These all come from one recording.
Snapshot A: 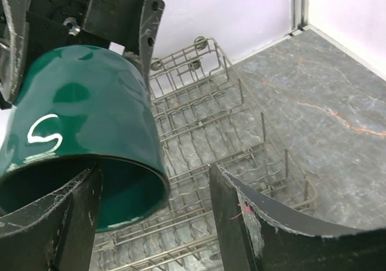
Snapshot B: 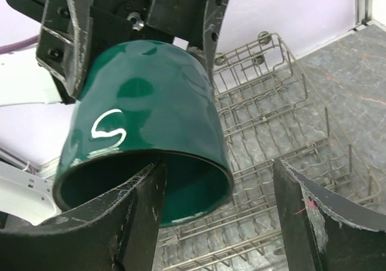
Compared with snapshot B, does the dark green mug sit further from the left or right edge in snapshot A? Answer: right
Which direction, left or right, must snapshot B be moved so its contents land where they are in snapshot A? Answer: left
